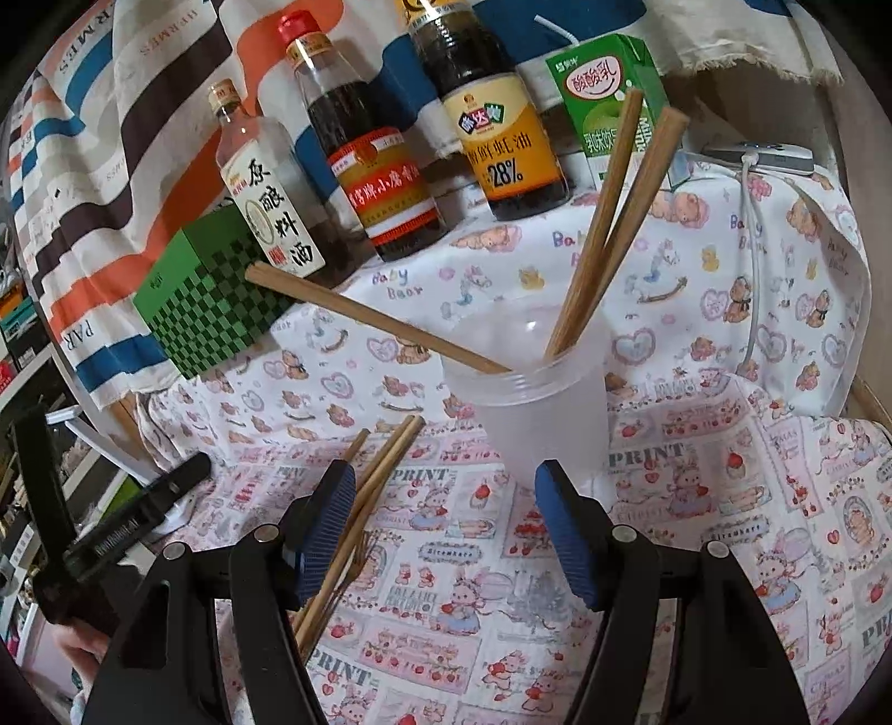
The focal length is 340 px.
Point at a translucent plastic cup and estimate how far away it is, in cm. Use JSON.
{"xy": [540, 411], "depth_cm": 15.9}
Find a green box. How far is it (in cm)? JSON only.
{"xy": [196, 303], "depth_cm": 25.7}
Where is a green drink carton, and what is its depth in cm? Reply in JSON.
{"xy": [596, 104], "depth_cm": 15.2}
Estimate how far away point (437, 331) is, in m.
0.260
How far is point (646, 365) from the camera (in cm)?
23.5
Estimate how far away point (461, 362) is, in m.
0.185
